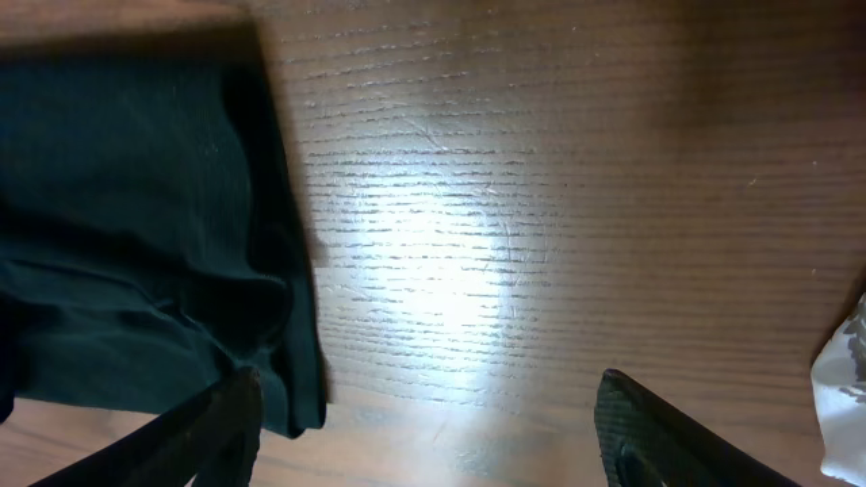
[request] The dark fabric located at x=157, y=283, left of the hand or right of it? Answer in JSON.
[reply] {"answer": "left"}
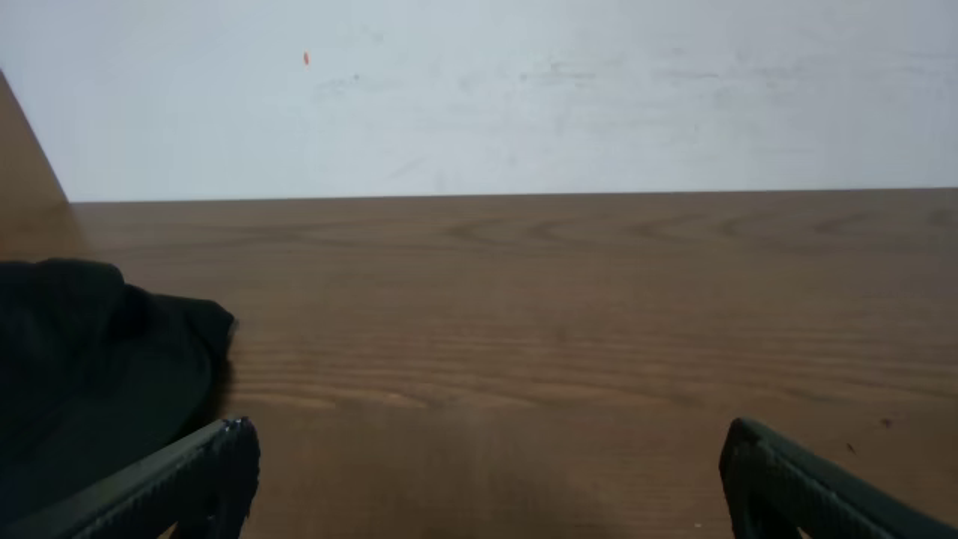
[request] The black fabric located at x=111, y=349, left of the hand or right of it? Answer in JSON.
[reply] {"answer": "left"}
